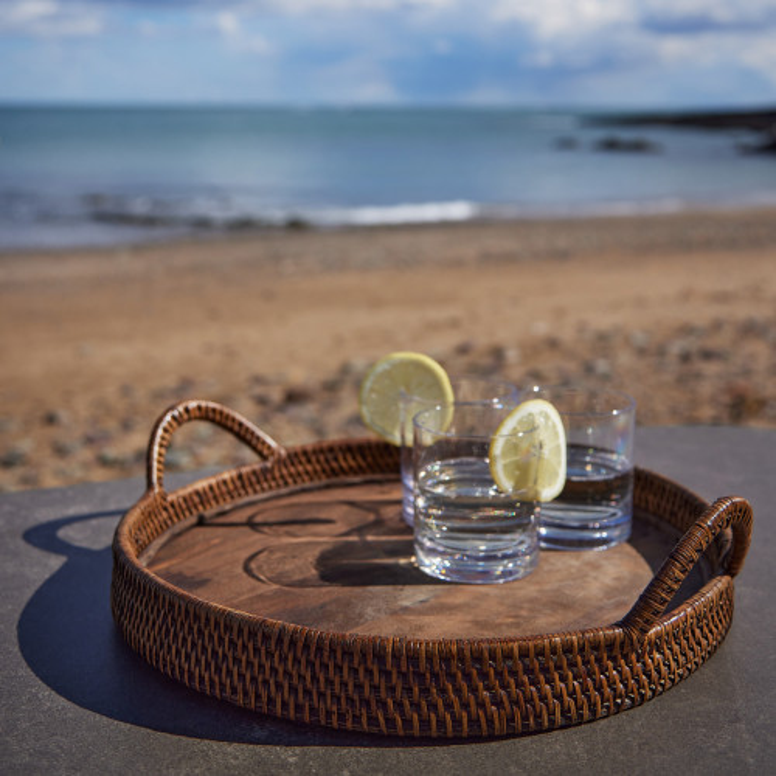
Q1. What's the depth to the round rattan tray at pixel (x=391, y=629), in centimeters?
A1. 88.2 cm.

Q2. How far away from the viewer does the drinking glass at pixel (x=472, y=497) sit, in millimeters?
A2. That's 930 mm.

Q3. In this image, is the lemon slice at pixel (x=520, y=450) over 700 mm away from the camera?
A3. Yep.

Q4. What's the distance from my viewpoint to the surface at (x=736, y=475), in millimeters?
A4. Somewhere near 1221 mm.

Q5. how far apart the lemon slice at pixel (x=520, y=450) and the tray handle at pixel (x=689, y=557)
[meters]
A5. I get 0.136 m.

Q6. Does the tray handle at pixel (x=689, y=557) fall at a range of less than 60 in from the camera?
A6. Yep.

